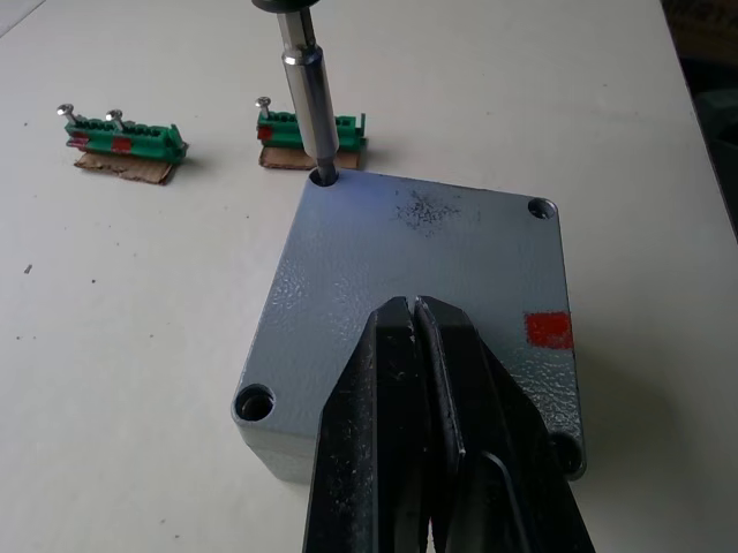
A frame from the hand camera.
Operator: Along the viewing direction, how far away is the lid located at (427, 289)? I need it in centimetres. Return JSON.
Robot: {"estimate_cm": 11.2}
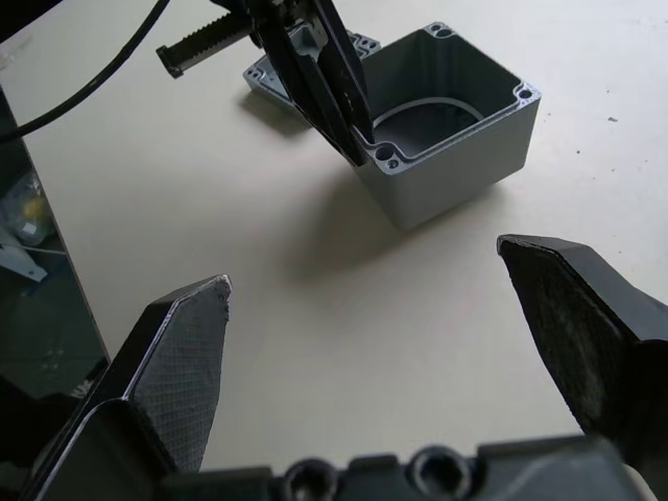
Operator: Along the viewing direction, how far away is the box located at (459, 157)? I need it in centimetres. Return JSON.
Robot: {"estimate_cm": 18.2}
